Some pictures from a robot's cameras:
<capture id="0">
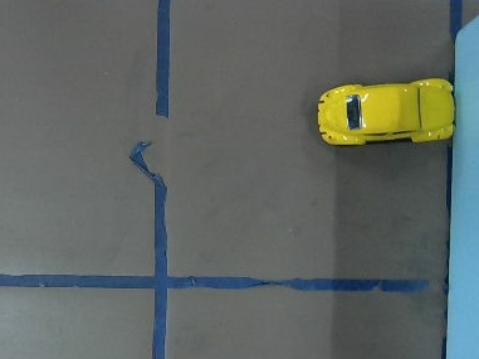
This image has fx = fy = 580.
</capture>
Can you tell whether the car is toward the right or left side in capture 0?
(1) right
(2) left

1

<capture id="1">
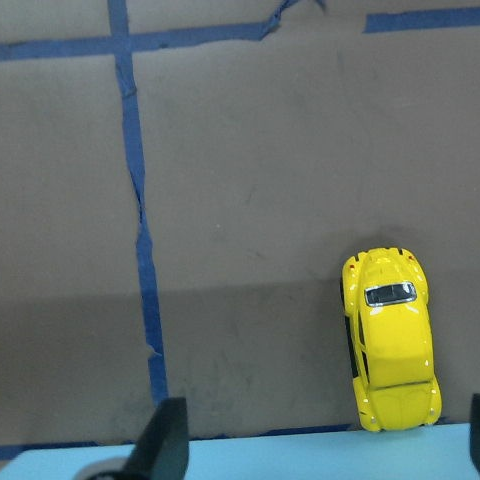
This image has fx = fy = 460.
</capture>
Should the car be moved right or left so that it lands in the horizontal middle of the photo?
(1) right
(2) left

2

